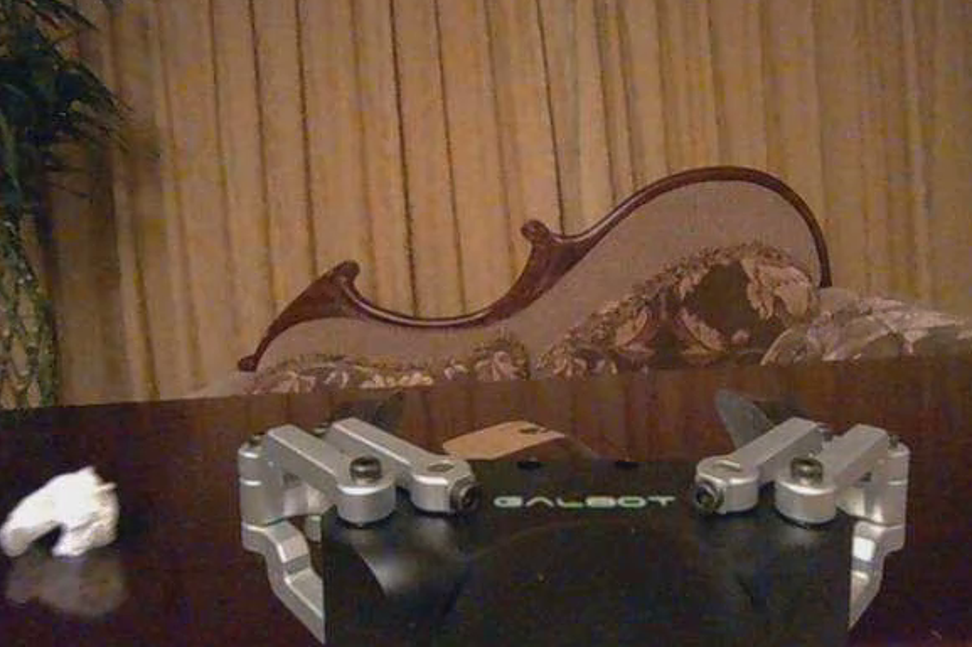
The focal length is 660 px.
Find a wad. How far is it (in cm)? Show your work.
Location: (64, 511)
Endpoints: (45, 481), (70, 557)
Span in pixels = √((70 - 45)² + (557 - 481)²) = 80 px
Real span ≈ 4.7 cm
Depth = focal length × real span / span in pixels = 660 × 4.7 / 80 = 38.8 cm
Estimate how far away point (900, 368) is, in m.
0.634
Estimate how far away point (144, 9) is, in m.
2.436
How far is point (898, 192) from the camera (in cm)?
231.7
